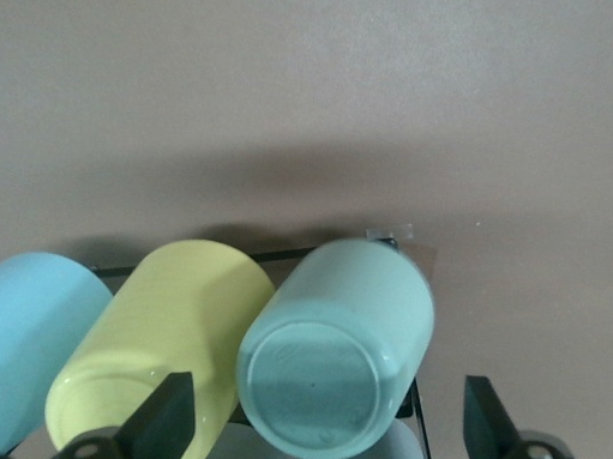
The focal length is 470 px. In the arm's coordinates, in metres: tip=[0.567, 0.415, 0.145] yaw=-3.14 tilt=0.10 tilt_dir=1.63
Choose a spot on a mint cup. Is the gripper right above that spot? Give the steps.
Mint cup: pixel (335, 363)
Spot straight below the gripper: (333, 385)
Error right in the image: about 0.000 m
Error up in the image: about 0.008 m
Image right, in the arm's axes = (cos(yaw), sin(yaw)) = (cos(-3.14), sin(-3.14)) = (-1.000, -0.002)
Image up, in the arm's axes = (-sin(yaw), cos(yaw)) = (0.002, -1.000)
Move = error right * image right + error up * image up = 0.000 * (-1.000, -0.002) + 0.008 * (0.002, -1.000) = (0.000, -0.008) m
Target = tip + move = (0.567, 0.415) + (0.000, -0.008) = (0.567, 0.407) m
Length of the move = sqrt(0.000^2 + (-0.008)^2) = 0.008 m
Lined up (within 0.02 m)? 0.008 < 0.02, so yes
